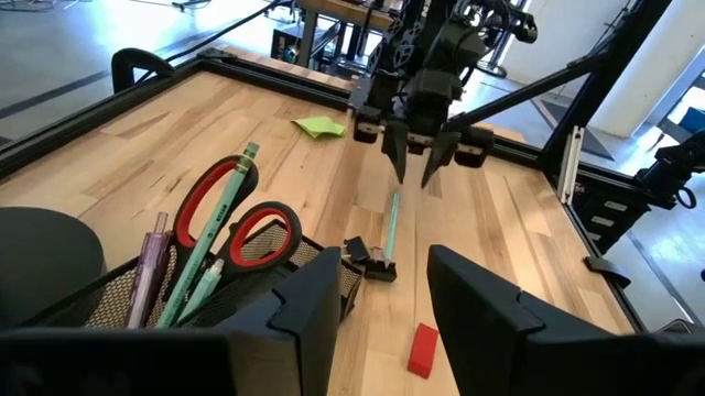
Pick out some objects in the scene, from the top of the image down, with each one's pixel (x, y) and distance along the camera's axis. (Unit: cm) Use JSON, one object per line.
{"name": "green sticky note", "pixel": [314, 127], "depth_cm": 61.5}
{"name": "red and black scissors", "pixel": [230, 252], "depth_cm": 21.5}
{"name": "purple pen", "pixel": [149, 275], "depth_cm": 20.7}
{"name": "teal pen", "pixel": [209, 279], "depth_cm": 21.0}
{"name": "red block", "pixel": [421, 360], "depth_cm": 31.6}

